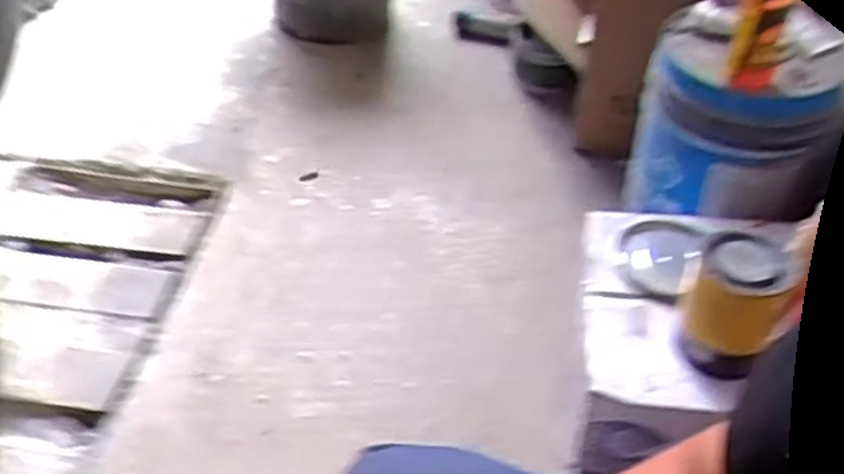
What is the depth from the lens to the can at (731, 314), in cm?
100.3
